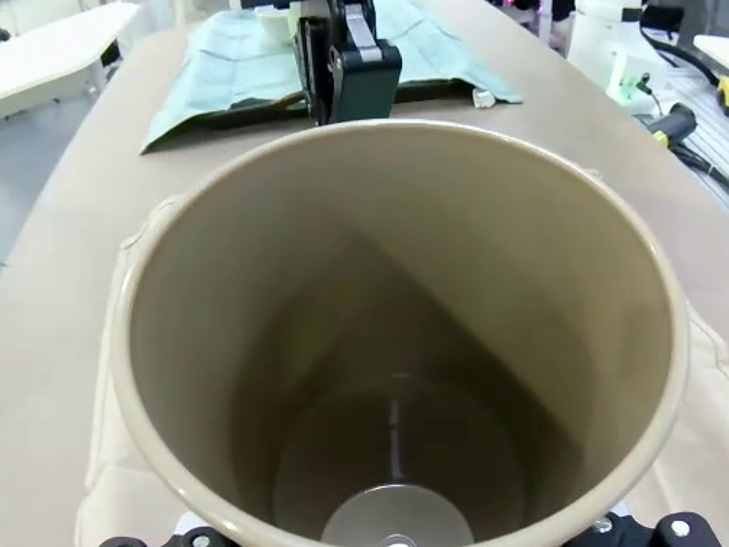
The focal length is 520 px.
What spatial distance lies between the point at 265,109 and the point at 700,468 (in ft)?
1.45

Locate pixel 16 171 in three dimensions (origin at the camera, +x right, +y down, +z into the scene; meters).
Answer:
(-1.894, -0.567, 2.390)

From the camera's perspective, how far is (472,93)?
49.9 centimetres

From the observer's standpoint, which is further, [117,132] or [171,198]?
[117,132]

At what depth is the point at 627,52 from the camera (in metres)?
0.73

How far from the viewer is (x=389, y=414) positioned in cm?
16.6

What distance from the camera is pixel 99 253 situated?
0.37 meters

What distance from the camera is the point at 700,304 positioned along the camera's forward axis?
0.29m

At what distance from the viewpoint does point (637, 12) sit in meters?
0.70

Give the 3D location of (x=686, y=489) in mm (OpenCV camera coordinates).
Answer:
(147, 98, 194)

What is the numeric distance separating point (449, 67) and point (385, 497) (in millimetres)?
460

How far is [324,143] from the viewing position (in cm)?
11.8

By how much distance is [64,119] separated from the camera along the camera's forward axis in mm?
2818

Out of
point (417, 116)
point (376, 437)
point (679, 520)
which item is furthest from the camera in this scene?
point (417, 116)

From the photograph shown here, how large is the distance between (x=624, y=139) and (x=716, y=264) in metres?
0.17

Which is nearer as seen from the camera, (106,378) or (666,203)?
(106,378)

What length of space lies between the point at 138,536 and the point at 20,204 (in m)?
2.52
